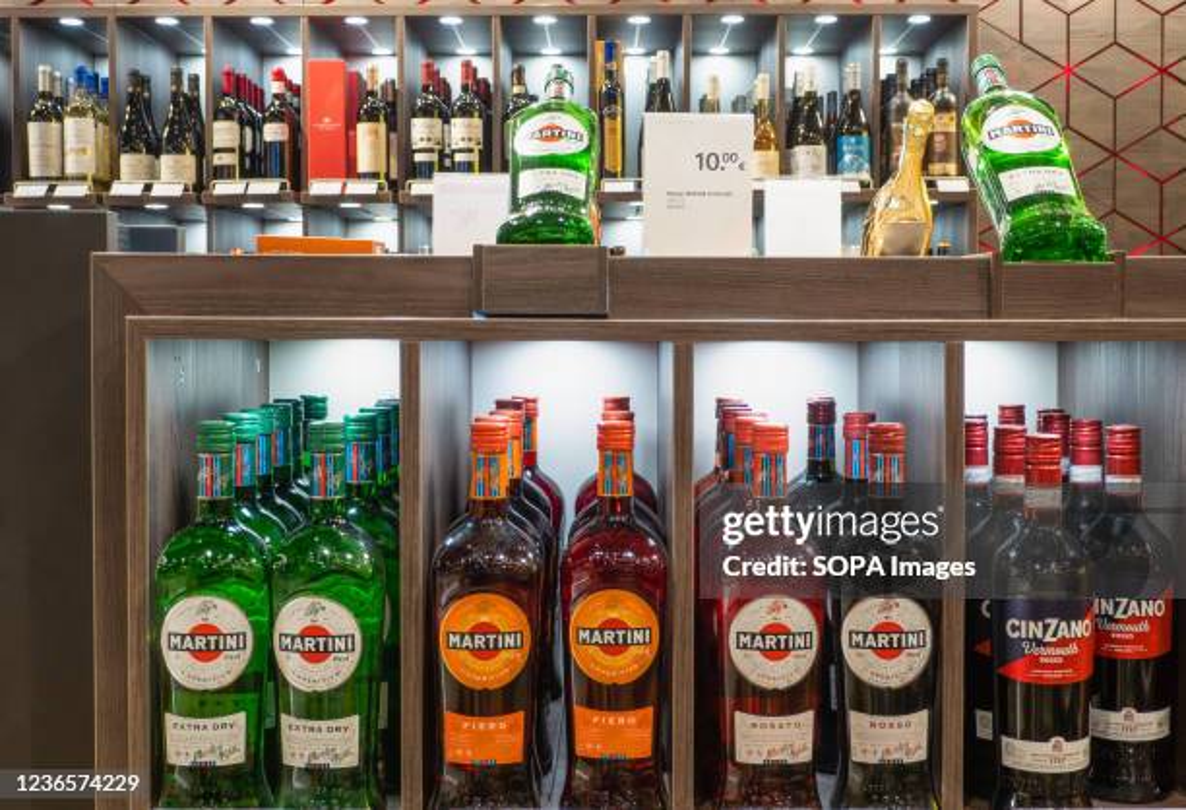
1. From the bottle label at [485, 640], how far is the red and white label at [206, 642]? [feet] Number only.
0.7
2. Does the width of the red and white label at [206, 642] exceed 0.1 ft? Return a boolean.
True
3. What is the true length of the liquor bottle at [390, 557], not its size in pixels? [feet] Number only.
1.1
4. I'm wondering whether the bottle label at [485, 640] is less wide than 0.1 ft. Return a boolean.
False
